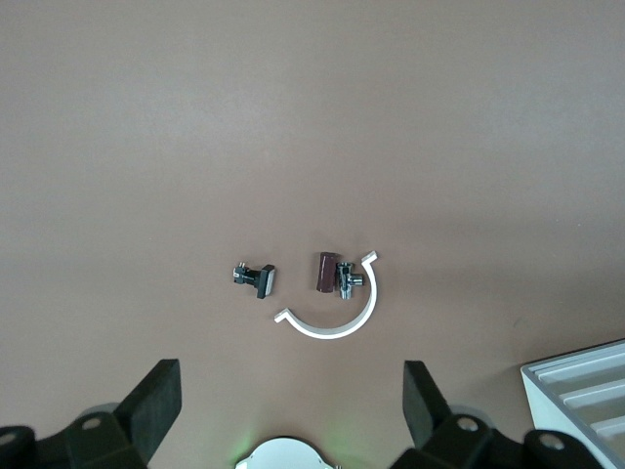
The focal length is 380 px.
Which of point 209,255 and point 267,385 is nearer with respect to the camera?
point 209,255

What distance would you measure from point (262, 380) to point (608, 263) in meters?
0.609

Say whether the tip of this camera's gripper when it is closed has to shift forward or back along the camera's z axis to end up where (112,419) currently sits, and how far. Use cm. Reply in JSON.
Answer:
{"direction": "back", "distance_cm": 5.0}

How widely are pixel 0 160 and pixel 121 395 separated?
450 mm

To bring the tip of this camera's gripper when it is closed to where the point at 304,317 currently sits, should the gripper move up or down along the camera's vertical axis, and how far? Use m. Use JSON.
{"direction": "down", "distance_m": 0.071}

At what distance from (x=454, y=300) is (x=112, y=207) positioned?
58.4cm

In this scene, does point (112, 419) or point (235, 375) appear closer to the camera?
point (112, 419)

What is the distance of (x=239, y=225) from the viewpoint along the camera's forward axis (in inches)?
24.24

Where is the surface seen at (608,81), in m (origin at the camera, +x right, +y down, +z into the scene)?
(0.428, -0.229, 0.549)

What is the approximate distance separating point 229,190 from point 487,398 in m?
0.571

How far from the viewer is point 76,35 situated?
56.6 centimetres

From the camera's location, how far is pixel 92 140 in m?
0.597

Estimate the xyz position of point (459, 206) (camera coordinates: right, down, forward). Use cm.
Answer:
(22.6, -5.0, 59.5)

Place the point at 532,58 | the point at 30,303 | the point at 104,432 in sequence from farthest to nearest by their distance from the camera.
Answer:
the point at 30,303
the point at 532,58
the point at 104,432

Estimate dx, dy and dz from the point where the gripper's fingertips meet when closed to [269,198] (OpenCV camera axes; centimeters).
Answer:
(-6.4, -12.6, 44.0)

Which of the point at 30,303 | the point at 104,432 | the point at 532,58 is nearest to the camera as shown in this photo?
the point at 104,432

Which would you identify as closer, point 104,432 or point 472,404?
point 104,432

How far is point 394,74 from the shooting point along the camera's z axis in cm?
55.9

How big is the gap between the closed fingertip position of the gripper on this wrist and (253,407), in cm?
58.4

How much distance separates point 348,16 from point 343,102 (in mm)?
119

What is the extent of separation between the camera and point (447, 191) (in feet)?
1.938

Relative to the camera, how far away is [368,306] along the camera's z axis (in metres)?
0.616

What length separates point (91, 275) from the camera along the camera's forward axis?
644 mm

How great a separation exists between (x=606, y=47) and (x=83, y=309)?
0.923 m

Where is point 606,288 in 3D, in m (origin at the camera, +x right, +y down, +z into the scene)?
(0.475, 0.082, 0.612)

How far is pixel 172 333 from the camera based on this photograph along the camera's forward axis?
0.660 metres

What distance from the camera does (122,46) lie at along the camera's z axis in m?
0.566
